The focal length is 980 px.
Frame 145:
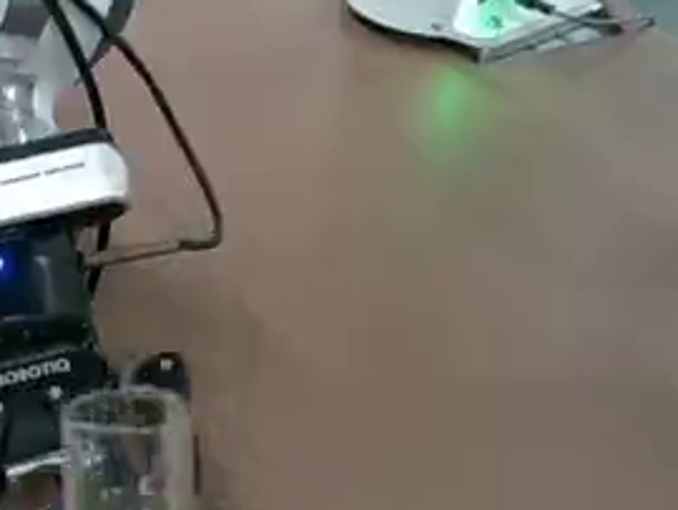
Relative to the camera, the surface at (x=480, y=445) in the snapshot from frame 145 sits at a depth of 19.8 in.
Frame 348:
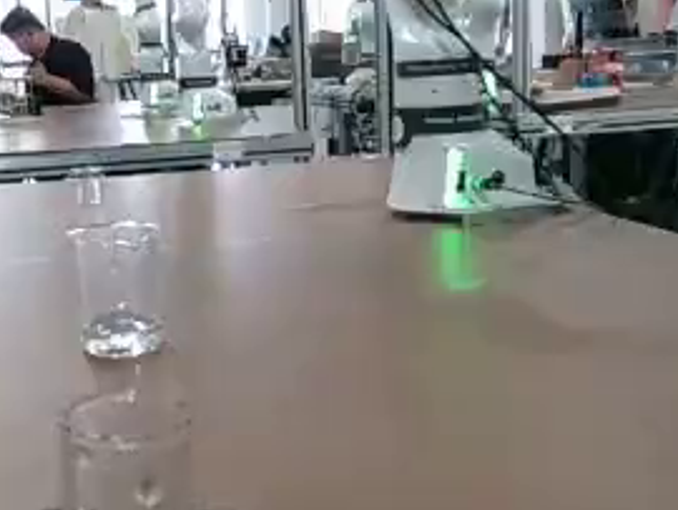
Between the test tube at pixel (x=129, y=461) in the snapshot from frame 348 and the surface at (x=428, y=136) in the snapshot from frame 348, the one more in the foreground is the test tube at pixel (x=129, y=461) in the snapshot from frame 348.
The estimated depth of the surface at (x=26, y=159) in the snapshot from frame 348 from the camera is 97.1 in.
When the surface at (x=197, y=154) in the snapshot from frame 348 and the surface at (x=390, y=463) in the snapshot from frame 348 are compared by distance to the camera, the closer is the surface at (x=390, y=463) in the snapshot from frame 348.
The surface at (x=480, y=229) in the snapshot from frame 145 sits 25.2 in from the camera.
